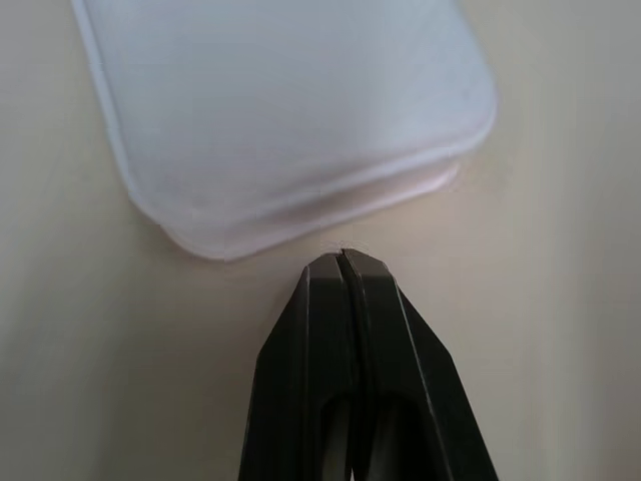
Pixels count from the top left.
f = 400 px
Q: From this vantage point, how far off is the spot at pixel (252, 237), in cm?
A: 9.3 cm
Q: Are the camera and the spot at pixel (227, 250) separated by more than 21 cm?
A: no
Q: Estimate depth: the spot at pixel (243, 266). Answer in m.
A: 0.095 m
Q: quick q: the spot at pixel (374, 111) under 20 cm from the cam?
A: yes
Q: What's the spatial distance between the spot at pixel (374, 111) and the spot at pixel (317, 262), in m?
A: 0.040 m
